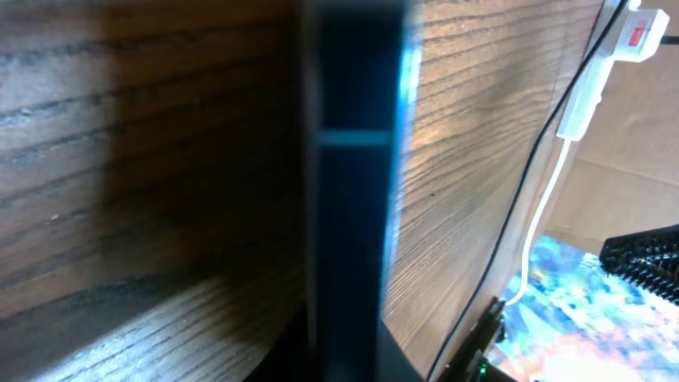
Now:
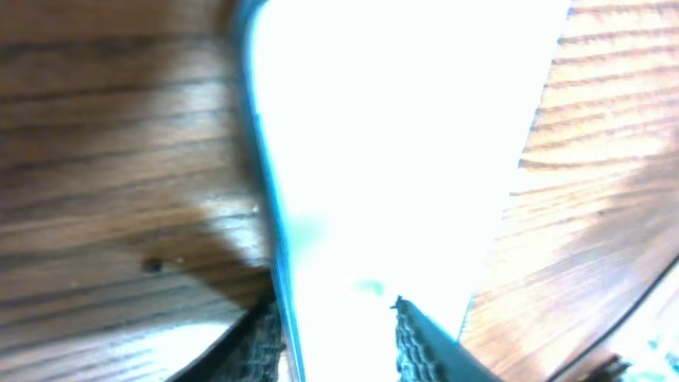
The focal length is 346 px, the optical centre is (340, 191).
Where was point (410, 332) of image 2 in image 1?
moved
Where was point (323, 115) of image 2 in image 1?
out of view
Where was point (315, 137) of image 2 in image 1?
out of view
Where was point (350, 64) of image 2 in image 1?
out of view
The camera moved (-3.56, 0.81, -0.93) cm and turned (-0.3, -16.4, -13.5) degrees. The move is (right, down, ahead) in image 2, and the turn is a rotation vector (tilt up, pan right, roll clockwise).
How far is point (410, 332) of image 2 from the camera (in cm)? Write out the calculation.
In image 1: it moved, so can't triangulate
Depth ≈ 7.7 cm
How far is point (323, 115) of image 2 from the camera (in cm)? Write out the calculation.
In image 1: out of view, so can't triangulate
Depth ≈ 6.7 cm
